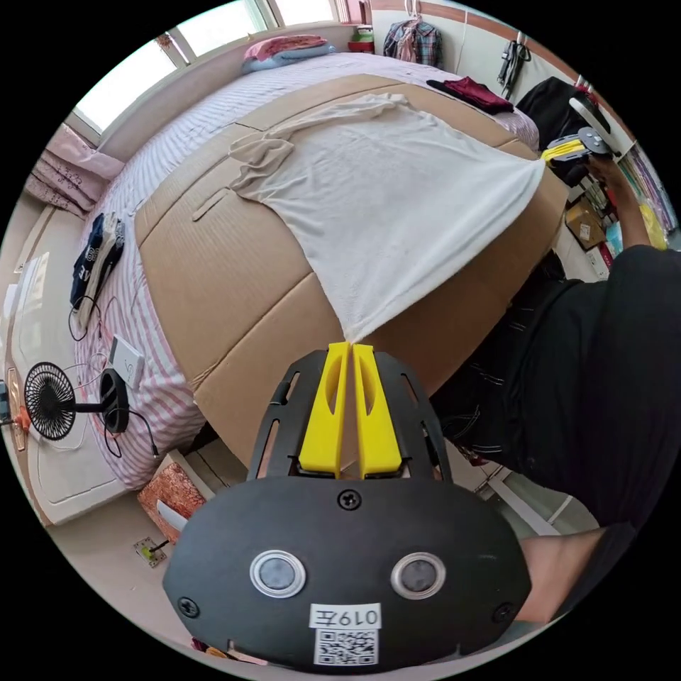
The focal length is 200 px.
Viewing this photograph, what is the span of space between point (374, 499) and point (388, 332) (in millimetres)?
247

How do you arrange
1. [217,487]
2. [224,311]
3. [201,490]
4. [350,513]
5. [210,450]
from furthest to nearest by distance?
[210,450], [217,487], [201,490], [224,311], [350,513]

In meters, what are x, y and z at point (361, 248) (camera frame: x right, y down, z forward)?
(0.029, -0.153, 0.294)

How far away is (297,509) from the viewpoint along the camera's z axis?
0.044 meters

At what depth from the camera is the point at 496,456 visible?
0.258 metres

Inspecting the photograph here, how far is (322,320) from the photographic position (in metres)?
0.288

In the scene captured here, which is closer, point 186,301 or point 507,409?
point 507,409

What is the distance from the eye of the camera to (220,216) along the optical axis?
1.065 feet

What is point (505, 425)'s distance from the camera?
9.35 inches

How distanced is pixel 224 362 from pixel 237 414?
0.291ft

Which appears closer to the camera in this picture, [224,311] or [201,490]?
[224,311]

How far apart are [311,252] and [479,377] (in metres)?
0.348

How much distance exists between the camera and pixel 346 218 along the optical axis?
297 millimetres

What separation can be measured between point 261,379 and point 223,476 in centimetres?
47.2

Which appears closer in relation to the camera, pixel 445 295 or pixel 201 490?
pixel 445 295

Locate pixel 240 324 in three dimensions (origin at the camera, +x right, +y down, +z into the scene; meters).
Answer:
(-0.168, -0.035, 0.301)

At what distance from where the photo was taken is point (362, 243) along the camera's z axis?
29.5cm

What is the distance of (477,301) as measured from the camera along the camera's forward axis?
0.271 metres

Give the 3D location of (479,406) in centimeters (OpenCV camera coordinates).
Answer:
(23.7, 10.5, 28.9)

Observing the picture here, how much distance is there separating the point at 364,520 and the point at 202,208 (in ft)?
1.906

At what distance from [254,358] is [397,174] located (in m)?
0.416

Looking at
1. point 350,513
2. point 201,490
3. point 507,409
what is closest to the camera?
point 350,513

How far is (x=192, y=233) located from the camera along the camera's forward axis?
331 millimetres
